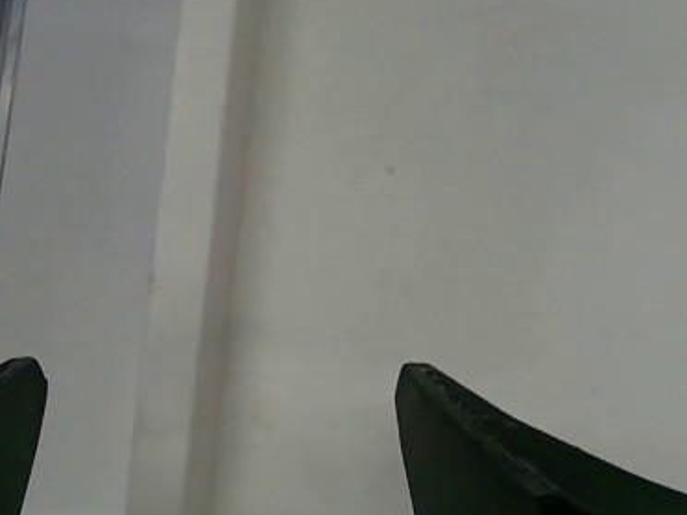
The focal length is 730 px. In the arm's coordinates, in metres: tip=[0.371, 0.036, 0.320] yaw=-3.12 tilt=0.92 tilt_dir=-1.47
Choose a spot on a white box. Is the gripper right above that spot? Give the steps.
White box: pixel (506, 124)
Where the gripper would land: (245, 358)
Offset right in the image ≈ 0.074 m
Offset up in the image ≈ 0.067 m
Image right, in the arm's axes = (cos(yaw), sin(yaw)) = (cos(-3.12), sin(-3.12)) = (-1.000, -0.022)
Image up, in the arm's axes = (-sin(yaw), cos(yaw)) = (0.022, -1.000)
Move = offset right * image right + offset up * image up = 0.074 * (-1.000, -0.022) + 0.067 * (0.022, -1.000) = (-0.073, -0.069) m
New position = tip + move = (0.371, 0.036) + (-0.073, -0.069) = (0.298, -0.033) m
Length of the move = sqrt((-0.073)^2 + (-0.069)^2) = 0.100 m
Lined up (within 0.02 m)? 0.100 >= 0.02, so no
